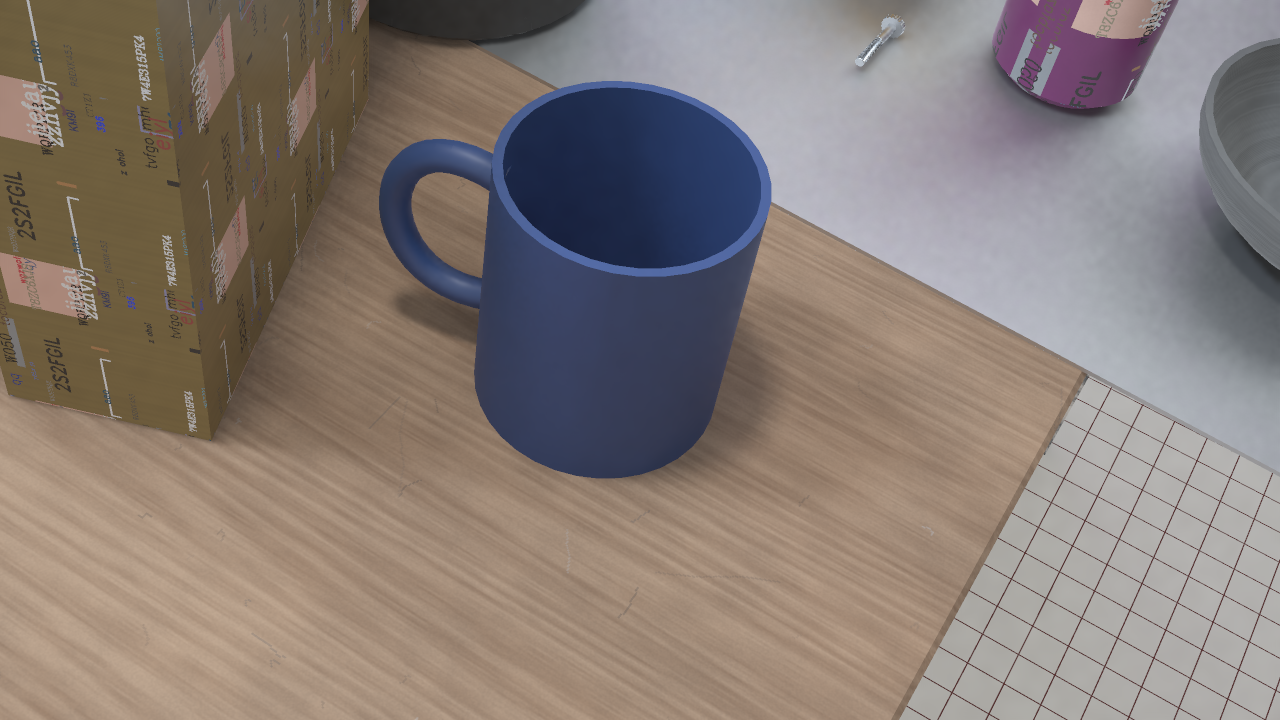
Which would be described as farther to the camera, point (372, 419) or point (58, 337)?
point (372, 419)

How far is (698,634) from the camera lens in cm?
44.4

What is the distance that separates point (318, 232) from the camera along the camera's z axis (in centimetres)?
52.5

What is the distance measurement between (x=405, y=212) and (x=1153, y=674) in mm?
1206

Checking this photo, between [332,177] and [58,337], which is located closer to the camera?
[58,337]

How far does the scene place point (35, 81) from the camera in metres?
0.365

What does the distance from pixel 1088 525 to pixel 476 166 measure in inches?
49.90

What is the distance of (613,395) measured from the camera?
17.46 inches

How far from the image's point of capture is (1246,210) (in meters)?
0.543

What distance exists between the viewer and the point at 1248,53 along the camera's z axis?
23.31 inches

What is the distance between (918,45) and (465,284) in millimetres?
251

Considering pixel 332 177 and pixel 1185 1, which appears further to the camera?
pixel 1185 1

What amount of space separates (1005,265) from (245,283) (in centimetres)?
26.9

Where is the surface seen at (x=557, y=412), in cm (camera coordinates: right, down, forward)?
(-2.4, 1.5, 45.4)

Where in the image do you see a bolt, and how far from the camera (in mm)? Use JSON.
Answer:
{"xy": [889, 30], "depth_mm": 628}

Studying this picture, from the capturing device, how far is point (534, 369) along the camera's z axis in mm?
445

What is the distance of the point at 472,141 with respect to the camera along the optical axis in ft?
1.852

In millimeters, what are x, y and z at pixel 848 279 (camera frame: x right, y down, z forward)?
(74, -28, 545)
